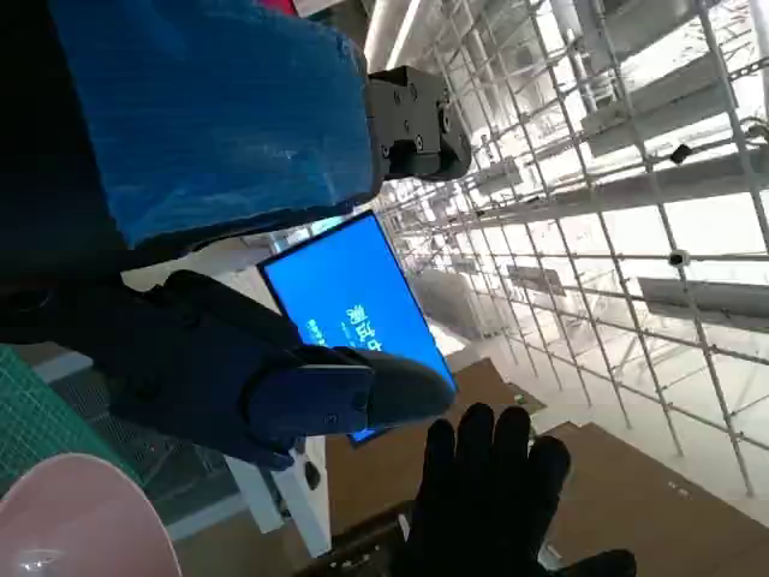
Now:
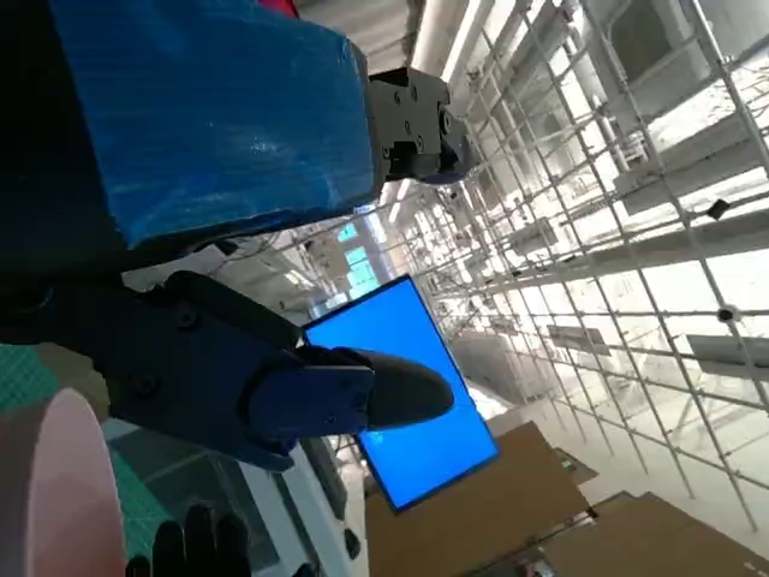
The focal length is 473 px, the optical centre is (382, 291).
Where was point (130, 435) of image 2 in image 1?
[81, 372]
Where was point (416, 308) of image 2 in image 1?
[379, 245]
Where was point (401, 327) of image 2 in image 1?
[364, 264]
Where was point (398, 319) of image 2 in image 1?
[361, 256]
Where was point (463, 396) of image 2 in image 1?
[424, 334]
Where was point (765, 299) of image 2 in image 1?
[714, 245]
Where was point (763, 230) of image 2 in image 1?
[720, 177]
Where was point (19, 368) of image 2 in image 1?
out of view
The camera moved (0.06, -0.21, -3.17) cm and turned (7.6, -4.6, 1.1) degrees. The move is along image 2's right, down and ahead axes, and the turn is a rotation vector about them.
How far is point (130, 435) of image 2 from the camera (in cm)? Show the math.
In image 1: (81, 372)
Lens distortion: small
With the camera's turn undone = (81, 372) rotated by (-7.6, 4.6, -1.1) degrees = (125, 438)
Disparity in x = 125 − 130 = -5 px, too small to triangulate
Estimated depth ≈ 139.7 cm
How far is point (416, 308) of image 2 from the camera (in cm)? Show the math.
In image 1: (379, 245)
Lens distortion: small
With the camera's turn undone = (379, 245) rotated by (-7.6, 4.6, -1.1) degrees = (417, 308)
Disparity in x = 417 − 416 = 1 px, too small to triangulate
Estimated depth ≈ 134.2 cm
